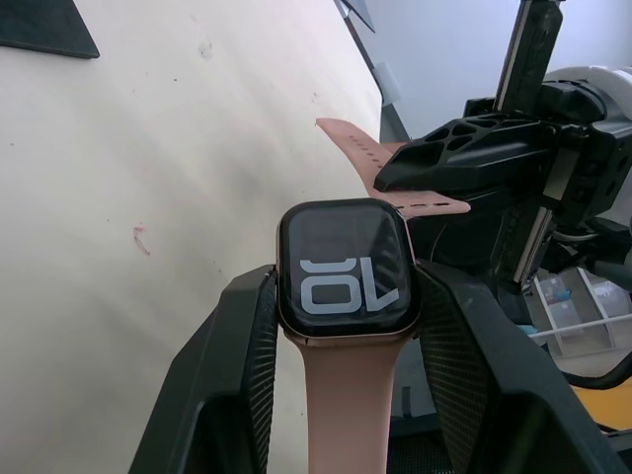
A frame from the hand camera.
### From where this photo was taken, how far away is the spot at [317, 383]? No need to be exact.
approximately 96 mm

### From where this photo was taken, how far away is the watch at [346, 270]? No need to be exact.
approximately 95 mm

### From where this photo was taken, how far away is the spot at [247, 110]? No need to be exact.
approximately 239 mm

### From where this photo was taken, how far away is the spot at [465, 285]? No need to be exact.
approximately 76 mm

### From where this photo was taken, how far away is the spot at [246, 328]? No need to be exact.
approximately 69 mm

### From where this photo was taken, how far away is the spot at [315, 288]? No need to be exact.
approximately 92 mm

### Are the camera and the spot at [319, 325] separated by more than 40 mm? Write 1 for yes and 0 for no.
1

